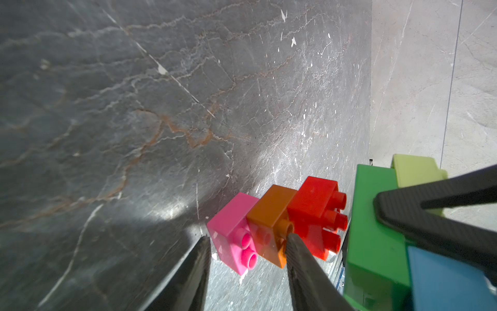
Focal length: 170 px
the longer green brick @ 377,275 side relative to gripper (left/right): right
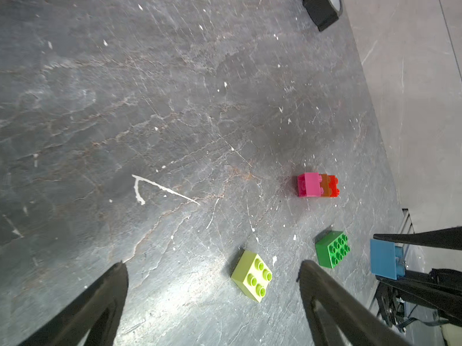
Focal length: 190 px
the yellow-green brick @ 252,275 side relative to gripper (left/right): right
